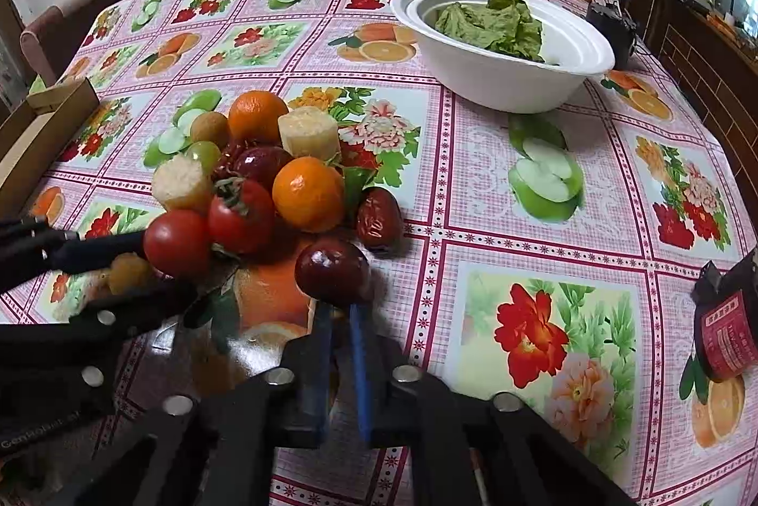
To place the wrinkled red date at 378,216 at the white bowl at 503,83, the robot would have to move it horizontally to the right in the image.
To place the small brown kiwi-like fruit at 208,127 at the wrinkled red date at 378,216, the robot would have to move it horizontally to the right in the image.
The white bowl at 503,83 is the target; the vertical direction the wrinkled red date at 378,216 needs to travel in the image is up.
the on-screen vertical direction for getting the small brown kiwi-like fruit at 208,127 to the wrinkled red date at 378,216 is down
